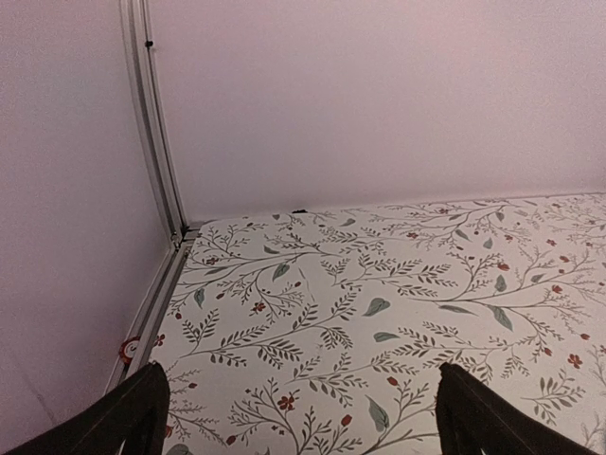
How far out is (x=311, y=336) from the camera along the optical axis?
280 mm

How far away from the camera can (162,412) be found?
0.087m

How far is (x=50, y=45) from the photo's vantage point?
208mm

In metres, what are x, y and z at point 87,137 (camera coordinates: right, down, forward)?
(-0.228, -0.091, 0.287)

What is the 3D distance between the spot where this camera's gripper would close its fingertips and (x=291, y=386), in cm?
16.1

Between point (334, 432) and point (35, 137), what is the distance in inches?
13.21

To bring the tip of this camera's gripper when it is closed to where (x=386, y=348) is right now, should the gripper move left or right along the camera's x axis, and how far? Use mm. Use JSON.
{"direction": "right", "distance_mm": 75}

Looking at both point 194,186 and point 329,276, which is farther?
point 194,186

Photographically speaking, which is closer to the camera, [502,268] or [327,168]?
[502,268]

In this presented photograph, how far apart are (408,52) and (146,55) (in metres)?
0.367

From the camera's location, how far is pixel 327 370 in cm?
24.6

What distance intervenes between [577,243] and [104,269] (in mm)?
623

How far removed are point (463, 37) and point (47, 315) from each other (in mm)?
603

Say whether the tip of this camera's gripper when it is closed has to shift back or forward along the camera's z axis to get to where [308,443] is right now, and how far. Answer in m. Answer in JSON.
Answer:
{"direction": "forward", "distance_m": 0.097}

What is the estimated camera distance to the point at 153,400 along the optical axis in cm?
8.3

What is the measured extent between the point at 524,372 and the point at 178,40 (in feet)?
1.800

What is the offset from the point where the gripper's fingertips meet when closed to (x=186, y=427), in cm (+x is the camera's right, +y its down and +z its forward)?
(-8.7, 10.2, 10.8)

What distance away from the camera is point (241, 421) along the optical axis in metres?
0.208

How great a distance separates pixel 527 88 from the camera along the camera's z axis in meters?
0.415

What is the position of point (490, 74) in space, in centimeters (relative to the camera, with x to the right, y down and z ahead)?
(29.9, -23.3, 40.8)

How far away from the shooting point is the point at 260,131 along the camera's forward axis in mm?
448

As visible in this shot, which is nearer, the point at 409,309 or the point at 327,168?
the point at 409,309

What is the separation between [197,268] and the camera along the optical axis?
14.91 inches

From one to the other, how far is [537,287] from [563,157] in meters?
0.365

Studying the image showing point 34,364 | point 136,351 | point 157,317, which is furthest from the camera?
point 157,317

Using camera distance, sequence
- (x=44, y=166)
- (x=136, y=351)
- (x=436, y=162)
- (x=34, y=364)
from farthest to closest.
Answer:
(x=436, y=162)
(x=136, y=351)
(x=44, y=166)
(x=34, y=364)

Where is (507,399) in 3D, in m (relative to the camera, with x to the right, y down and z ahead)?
(0.164, 0.139, 0.193)
